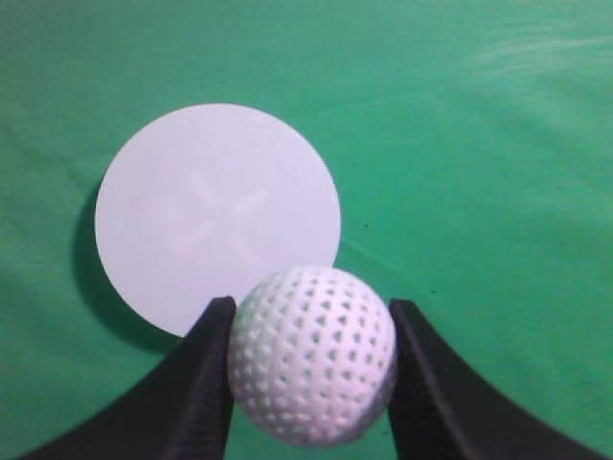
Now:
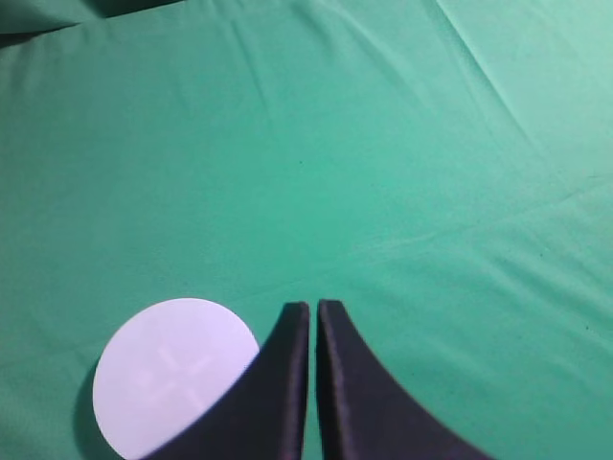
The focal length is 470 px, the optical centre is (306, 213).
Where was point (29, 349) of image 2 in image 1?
[1, 157]
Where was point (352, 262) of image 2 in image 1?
[487, 70]
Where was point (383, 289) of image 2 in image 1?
[531, 117]
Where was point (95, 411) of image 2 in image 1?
[99, 252]
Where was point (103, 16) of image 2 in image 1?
out of view
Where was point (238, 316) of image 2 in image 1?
[304, 139]
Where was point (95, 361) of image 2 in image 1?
[96, 183]
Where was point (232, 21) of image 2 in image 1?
out of view
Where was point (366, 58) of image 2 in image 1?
out of view
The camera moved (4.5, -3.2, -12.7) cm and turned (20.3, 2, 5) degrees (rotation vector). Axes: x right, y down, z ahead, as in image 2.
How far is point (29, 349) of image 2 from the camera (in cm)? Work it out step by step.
Same point in image 1: (1, 157)
Lens distortion: small
Corrected for the turn = (1, 157) rotated by (-20.3, -2, -5) degrees = (-30, 356)
Shift in x = -30 - 29 = -59 px
Pixels from centre = -30 - 306 = -336 px
Depth = (focal length * move right - pixels from centre * move ahead) / shift = (470 * 4.5 - (-336) * (-12.7)) / (-59) = (2115 - 4267.2) / (-59) = -2152.2 / (-59) = 36.5 cm
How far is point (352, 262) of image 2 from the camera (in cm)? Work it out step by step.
Same point in image 1: (487, 70)
Lens distortion: small
Corrected for the turn = (487, 70) rotated by (-20.3, -2, -5) degrees = (455, 228)
Shift in x = 455 - 352 = 103 px
Pixels from centre = 455 - 306 = 149 px
Depth = (focal length * move right - pixels from centre * move ahead) / shift = (470 * 4.5 - 149 * (-12.7)) / 103 = (2115 - (-1892.3)) / 103 = 4007.3 / 103 = 38.9 cm
